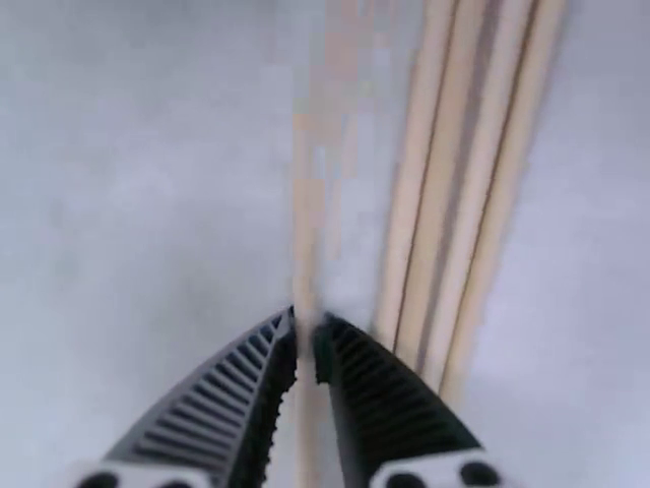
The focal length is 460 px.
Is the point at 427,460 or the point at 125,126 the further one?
the point at 125,126

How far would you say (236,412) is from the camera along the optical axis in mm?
92

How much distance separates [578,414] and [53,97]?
0.159 m

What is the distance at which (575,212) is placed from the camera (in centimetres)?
10.9

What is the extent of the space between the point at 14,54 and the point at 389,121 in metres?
0.090

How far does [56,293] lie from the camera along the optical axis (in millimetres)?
130

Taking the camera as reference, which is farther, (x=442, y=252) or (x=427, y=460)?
(x=442, y=252)

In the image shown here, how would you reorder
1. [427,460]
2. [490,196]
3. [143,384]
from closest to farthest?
1. [427,460]
2. [490,196]
3. [143,384]

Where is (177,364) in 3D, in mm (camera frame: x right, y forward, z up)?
(-43, 134, -35)

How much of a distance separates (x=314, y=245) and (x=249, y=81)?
0.042 meters

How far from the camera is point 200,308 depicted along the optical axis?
0.127m

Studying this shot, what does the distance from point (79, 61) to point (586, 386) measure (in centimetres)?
15.2

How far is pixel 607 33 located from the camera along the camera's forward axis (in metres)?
0.096

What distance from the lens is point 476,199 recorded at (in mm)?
106

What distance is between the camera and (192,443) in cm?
8.4

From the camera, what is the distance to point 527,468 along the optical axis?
0.134m

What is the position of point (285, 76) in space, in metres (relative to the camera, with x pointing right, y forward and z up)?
(-0.009, 0.104, 0.038)

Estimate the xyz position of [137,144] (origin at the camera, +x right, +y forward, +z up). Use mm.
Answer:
(-46, 113, 25)

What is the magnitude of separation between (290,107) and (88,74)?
48 mm

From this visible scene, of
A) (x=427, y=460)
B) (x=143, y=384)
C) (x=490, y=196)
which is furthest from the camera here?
(x=143, y=384)

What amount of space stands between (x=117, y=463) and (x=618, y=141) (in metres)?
0.120

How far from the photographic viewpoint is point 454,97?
0.099 metres
